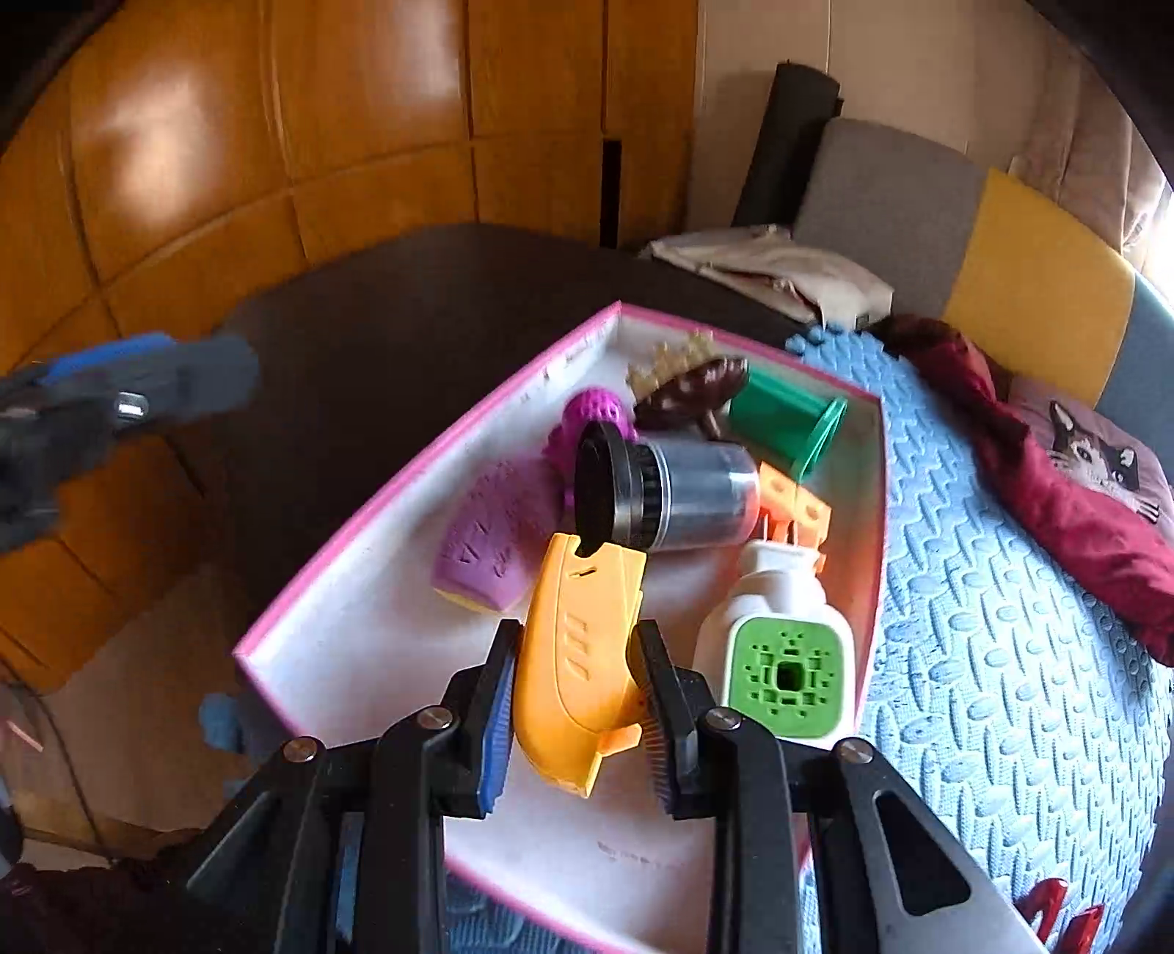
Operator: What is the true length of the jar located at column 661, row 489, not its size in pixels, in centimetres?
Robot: 6.9 centimetres.
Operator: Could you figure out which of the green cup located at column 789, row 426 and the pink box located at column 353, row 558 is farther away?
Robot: The green cup.
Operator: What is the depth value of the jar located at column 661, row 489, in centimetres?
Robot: 15.1 centimetres.
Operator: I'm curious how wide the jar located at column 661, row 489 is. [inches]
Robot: 1.8 inches.
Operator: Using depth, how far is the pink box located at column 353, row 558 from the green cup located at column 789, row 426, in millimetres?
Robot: 210 millimetres.
